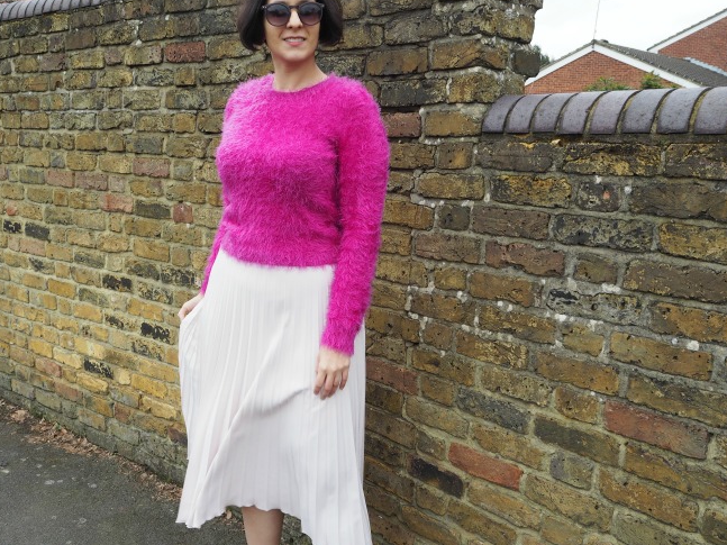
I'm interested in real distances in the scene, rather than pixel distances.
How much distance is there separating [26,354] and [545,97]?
362cm

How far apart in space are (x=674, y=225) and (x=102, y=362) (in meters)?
3.07

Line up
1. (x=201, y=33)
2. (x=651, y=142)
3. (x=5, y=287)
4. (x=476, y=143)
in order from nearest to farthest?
1. (x=651, y=142)
2. (x=476, y=143)
3. (x=201, y=33)
4. (x=5, y=287)

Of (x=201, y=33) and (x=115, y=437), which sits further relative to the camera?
(x=115, y=437)

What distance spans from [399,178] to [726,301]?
109 centimetres

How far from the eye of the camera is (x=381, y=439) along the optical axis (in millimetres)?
2554

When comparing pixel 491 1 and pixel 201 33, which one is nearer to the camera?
pixel 491 1

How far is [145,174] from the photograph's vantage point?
333 cm

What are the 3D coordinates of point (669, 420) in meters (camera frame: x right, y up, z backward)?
(0.81, -0.40, -1.83)

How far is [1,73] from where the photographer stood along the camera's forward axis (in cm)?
399

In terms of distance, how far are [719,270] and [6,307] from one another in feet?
13.6

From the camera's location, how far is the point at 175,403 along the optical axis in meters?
3.41

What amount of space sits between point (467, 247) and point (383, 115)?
57 centimetres

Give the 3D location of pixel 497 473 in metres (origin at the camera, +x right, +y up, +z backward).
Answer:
(0.44, -0.66, -2.23)

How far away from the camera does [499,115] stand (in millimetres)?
2098

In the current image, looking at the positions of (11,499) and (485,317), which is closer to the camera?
(485,317)

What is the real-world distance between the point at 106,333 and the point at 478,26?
262 cm

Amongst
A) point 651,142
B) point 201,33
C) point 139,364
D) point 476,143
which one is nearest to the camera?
point 651,142

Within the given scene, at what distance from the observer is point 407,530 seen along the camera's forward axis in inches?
98.9

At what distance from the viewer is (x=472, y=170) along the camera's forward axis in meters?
2.18

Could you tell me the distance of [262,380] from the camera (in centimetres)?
205

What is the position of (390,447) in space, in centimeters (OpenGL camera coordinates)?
(10, -66, -253)

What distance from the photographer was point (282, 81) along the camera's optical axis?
207 centimetres
